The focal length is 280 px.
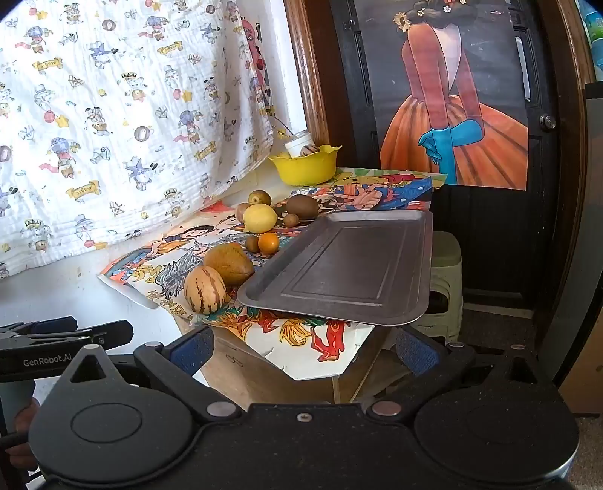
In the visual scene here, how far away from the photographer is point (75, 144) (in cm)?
35.6

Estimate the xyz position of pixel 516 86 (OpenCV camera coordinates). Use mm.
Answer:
(731, -602, 623)

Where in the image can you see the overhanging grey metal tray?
(392, 313)

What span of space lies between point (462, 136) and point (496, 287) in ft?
2.12

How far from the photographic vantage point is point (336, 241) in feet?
1.40

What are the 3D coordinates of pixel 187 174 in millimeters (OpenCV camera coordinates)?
(-264, -193, 575)

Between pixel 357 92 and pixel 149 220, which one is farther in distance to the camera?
pixel 357 92

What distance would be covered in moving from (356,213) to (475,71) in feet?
2.56

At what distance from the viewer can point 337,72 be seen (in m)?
0.88

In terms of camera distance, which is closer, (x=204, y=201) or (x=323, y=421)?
(x=323, y=421)

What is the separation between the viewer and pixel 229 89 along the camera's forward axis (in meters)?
0.65

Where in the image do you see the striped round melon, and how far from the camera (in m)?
(204,289), 0.289 m

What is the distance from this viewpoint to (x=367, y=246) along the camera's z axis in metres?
0.39

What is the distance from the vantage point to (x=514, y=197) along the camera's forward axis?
81.8cm

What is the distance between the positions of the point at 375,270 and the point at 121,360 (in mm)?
294

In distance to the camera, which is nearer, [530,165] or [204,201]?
[204,201]

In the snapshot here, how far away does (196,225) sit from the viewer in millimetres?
627

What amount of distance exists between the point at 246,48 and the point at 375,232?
0.68m

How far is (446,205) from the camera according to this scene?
3.223 feet
